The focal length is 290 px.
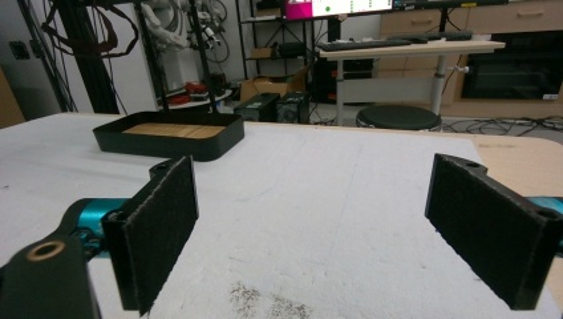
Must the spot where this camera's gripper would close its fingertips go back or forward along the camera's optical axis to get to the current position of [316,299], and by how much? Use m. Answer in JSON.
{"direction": "forward", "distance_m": 0.053}

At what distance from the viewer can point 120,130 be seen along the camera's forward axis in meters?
0.442

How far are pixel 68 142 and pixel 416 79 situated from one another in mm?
1804

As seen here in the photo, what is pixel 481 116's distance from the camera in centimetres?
230.2

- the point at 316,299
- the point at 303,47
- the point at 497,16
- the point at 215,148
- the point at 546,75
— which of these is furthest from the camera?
the point at 303,47

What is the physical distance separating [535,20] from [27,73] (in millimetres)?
3584

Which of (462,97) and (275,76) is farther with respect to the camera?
(275,76)

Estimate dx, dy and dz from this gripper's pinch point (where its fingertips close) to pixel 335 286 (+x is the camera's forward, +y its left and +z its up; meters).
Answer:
(0.061, -0.024, -0.068)

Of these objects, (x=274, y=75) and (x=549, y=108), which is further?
(x=274, y=75)

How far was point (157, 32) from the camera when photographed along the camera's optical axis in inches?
113.16

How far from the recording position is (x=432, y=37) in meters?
1.425

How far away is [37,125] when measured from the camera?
56.1 cm

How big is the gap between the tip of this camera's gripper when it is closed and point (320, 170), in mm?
195

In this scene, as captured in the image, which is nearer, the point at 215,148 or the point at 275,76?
the point at 215,148

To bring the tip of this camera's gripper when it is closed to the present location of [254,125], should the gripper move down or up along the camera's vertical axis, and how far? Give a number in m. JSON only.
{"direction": "up", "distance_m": 0.063}

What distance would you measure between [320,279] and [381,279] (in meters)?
0.037

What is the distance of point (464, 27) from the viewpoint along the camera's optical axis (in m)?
1.954

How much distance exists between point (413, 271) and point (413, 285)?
0.010 meters

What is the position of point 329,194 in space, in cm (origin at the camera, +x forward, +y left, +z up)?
(26.3, -4.5, -3.1)

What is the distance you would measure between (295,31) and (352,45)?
1.866 metres

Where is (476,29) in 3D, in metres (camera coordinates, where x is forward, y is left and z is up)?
(1.944, -1.332, 0.887)

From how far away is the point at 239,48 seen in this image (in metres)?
3.300

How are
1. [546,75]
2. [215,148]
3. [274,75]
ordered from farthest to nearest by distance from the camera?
[274,75]
[546,75]
[215,148]

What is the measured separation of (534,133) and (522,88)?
17.78 inches

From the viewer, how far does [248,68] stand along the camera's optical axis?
333.7cm

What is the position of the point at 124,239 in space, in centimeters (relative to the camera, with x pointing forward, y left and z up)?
(6.3, 3.4, -1.7)

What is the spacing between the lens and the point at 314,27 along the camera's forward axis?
9.179ft
